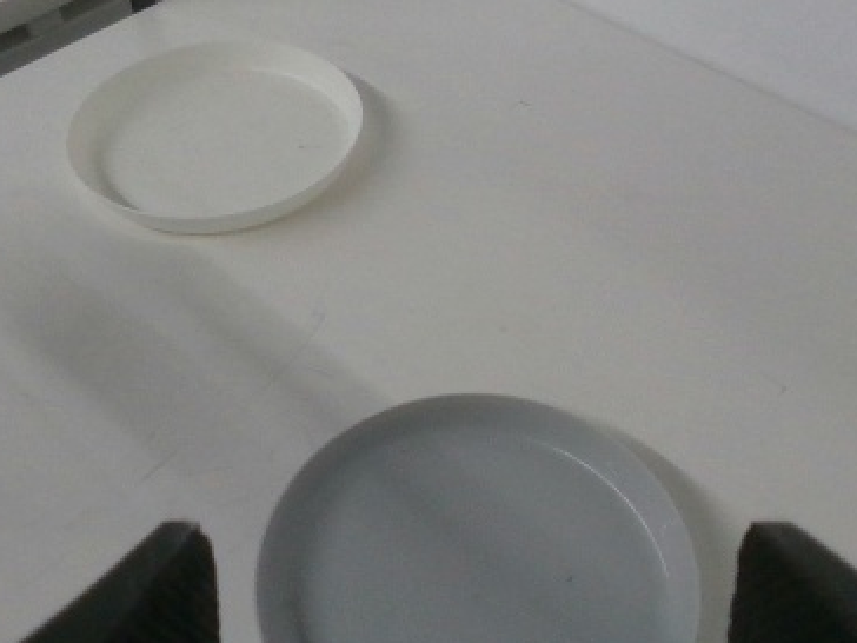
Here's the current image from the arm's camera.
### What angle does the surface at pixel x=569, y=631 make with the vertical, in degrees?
90

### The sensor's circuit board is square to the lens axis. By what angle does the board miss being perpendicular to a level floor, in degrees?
47

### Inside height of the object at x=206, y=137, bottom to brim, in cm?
1.6

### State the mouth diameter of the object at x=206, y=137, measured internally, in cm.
16.8

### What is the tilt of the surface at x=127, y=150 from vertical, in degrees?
90

